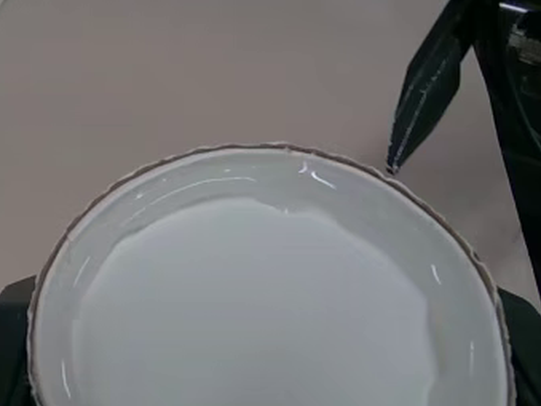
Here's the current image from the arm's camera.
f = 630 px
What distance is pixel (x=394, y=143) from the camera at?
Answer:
22.2 centimetres
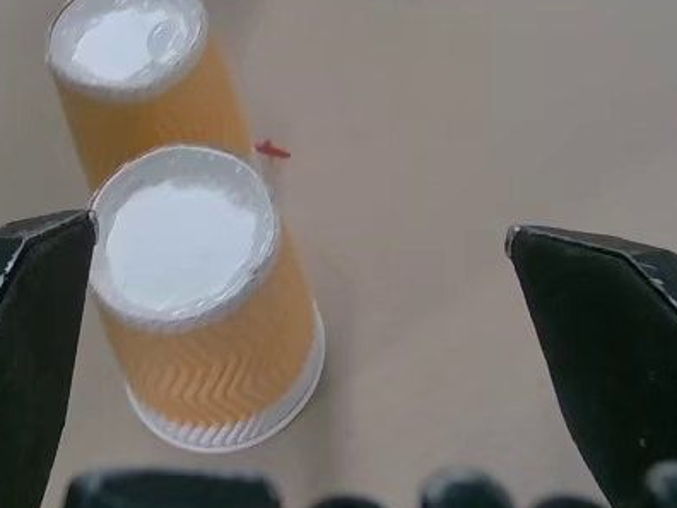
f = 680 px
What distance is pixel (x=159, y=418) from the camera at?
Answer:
22.0 centimetres
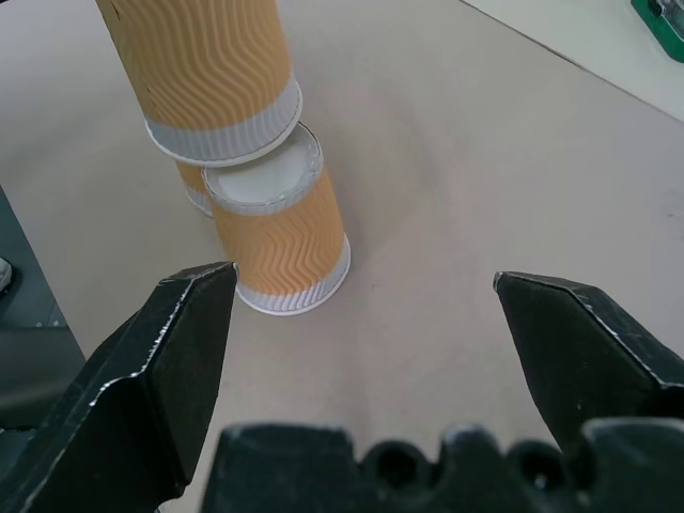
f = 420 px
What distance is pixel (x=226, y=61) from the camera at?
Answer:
14.0 centimetres
